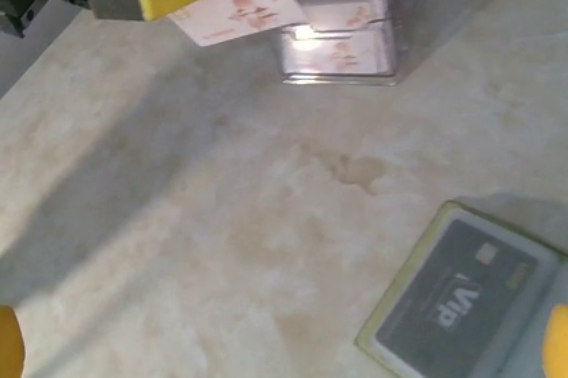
If the box drawn around the pink card at pixel x=248, y=3 is expanded until it covers the dark grey VIP card at pixel x=445, y=321 too, which vertical edge of the box stays where it was, the right or left one?
Left.
Tapping the dark grey VIP card at pixel x=445, y=321 on its left edge sends it which way, toward the centre or away from the centre of the image?
Away from the centre.
